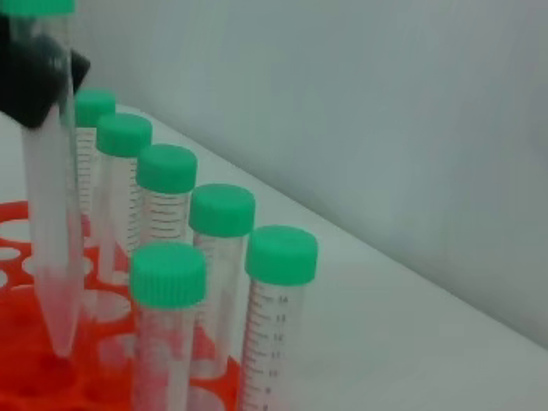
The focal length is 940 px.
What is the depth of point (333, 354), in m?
0.425
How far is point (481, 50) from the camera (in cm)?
47.5
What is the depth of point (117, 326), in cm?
34.6
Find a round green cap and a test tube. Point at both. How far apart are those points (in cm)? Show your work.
Round green cap: pixel (165, 271), depth: about 23.7 cm
Test tube: pixel (282, 252), depth: about 25.4 cm
Offset in the image plane: about 3.0 cm
Depth offset = 25.4 - 23.7 = 1.7 cm
Total distance = sqrt(offset in the image plane^2 + depth offset^2) = sqrt(3.0^2 + 1.7^2) = 3.4 cm
